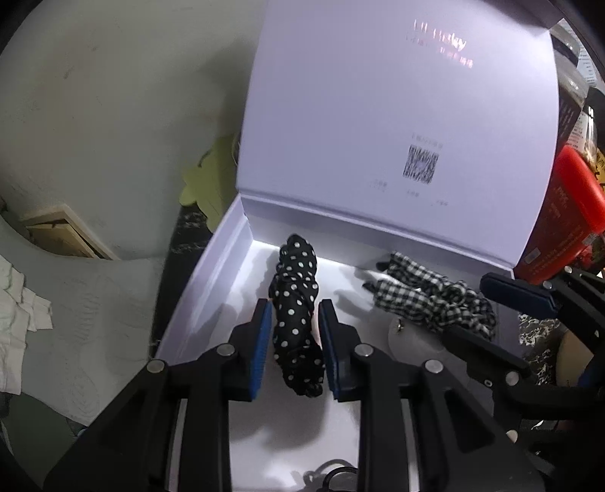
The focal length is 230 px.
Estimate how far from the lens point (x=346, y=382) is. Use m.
I'd estimate 0.066 metres.
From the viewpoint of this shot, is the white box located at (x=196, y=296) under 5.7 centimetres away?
No.
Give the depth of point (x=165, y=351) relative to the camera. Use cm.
Close to 10.2 centimetres.
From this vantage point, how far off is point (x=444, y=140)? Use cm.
Somewhere near 11.0 centimetres.
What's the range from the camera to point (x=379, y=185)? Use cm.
Close to 13.2 centimetres.
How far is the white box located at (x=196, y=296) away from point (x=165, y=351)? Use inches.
About 1.5 inches.
